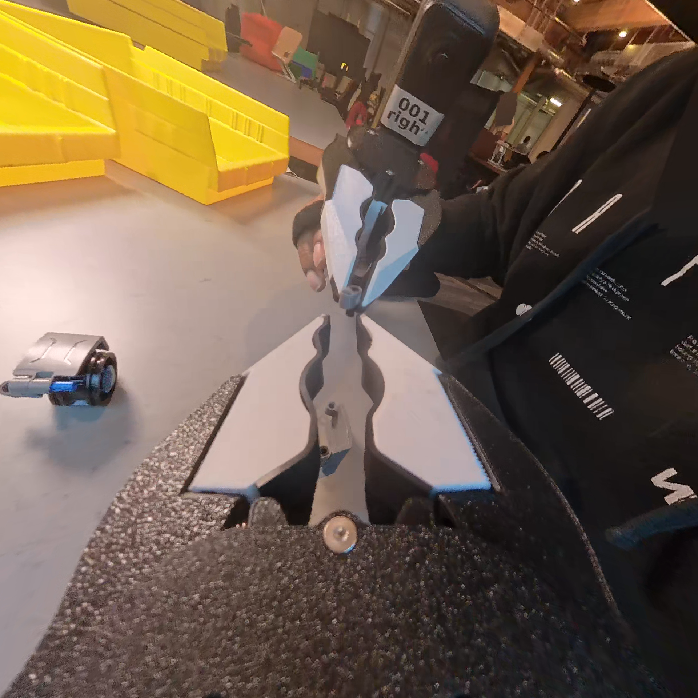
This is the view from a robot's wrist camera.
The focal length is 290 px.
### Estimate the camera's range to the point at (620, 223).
207 mm

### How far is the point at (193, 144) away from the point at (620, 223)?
414 mm

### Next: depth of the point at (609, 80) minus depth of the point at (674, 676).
3248 mm

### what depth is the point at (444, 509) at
62 mm

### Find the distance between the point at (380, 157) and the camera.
207 mm

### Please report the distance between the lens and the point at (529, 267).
264 mm

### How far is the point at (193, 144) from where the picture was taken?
332 mm

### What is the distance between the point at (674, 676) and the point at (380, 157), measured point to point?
322 mm

